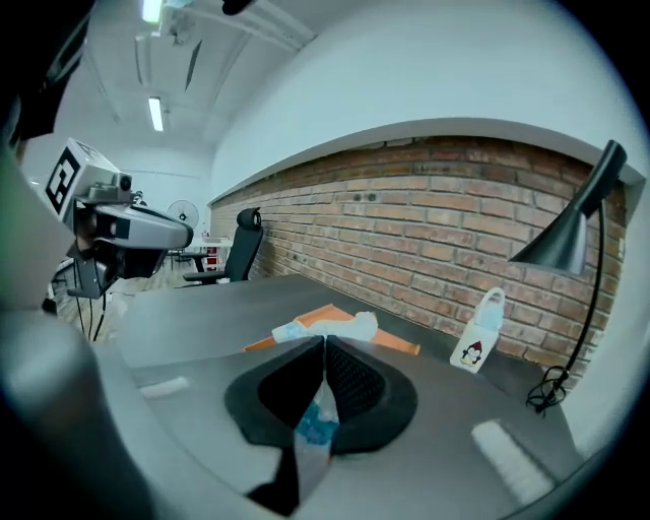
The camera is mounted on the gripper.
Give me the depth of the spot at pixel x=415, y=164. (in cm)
48.4 centimetres
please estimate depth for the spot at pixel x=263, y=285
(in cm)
68.7 centimetres
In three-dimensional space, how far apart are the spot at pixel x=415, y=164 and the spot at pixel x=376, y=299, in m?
0.573 metres
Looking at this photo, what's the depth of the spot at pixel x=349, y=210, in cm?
70.3 centimetres
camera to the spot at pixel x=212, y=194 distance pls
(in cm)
264.7 centimetres
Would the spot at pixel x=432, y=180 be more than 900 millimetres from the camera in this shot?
No
